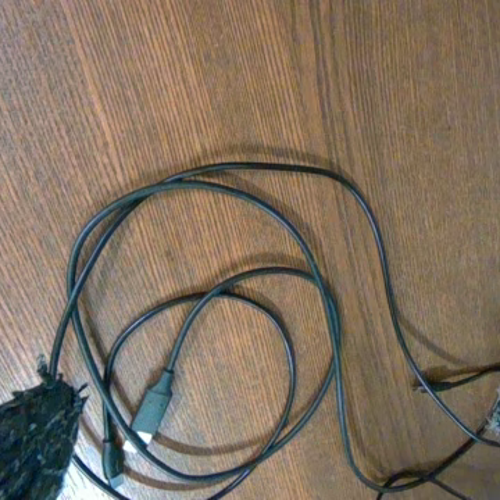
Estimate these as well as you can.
Question: To protect a centred gripper from the grey plug seen at (156, 403), on which side should a bumper pad go, right or left?
Answer: left

Question: If the grey plug seen at (156, 403) were shoved to the right across the picture, would it head toward the middle or the edge?
Answer: the middle

